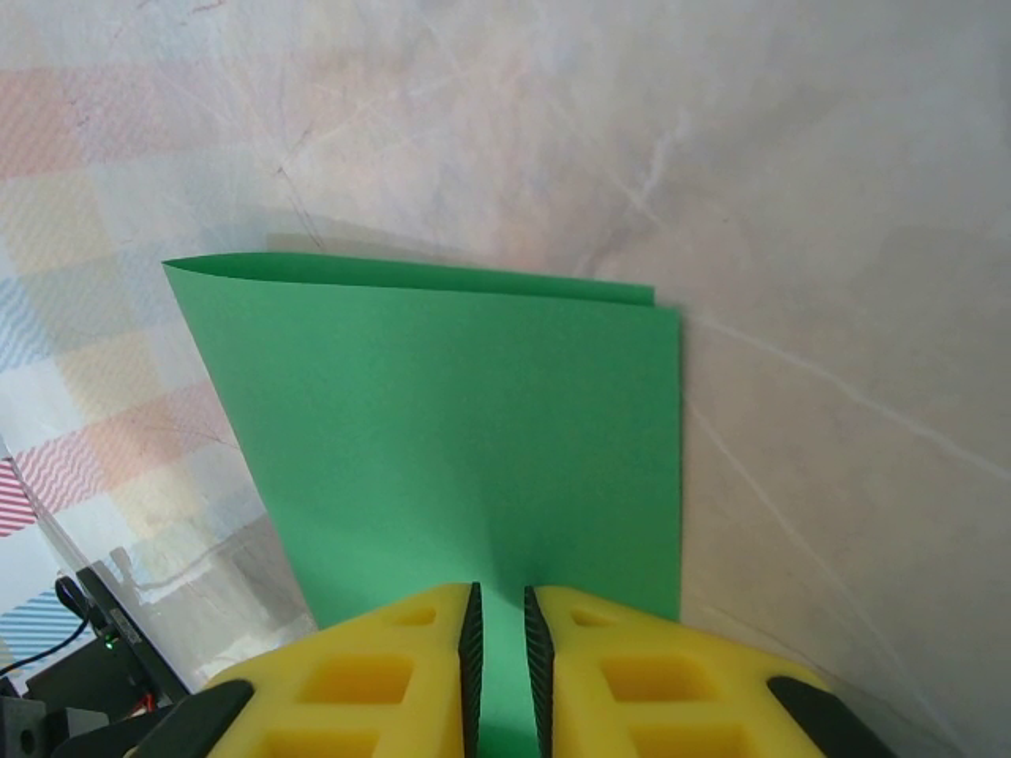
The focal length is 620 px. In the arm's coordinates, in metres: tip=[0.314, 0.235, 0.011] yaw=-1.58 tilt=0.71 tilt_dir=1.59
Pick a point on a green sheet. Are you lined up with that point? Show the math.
Green sheet: pixel (444, 425)
Going straight down, the gripper lands at: (518, 605)
Offset right in the image: about -0.010 m
Offset up in the image: about 0.030 m
Image right, in the arm's axes = (cos(yaw), sin(yaw)) = (cos(-1.58), sin(-1.58)) = (-0.009, -1.000)
Image up, in the arm's axes = (-sin(yaw), cos(yaw)) = (1.000, -0.009)
Move = offset right * image right + offset up * image up = -0.010 * (-0.009, -1.000) + 0.030 * (1.000, -0.009) = (0.030, 0.010) m
Target = tip + move = (0.314, 0.235) + (0.030, 0.010) = (0.344, 0.245) m
Length of the move = sqrt(0.030^2 + 0.010^2) = 0.032 m
Lined up (within 0.02 m)? 0.032 >= 0.02, so no
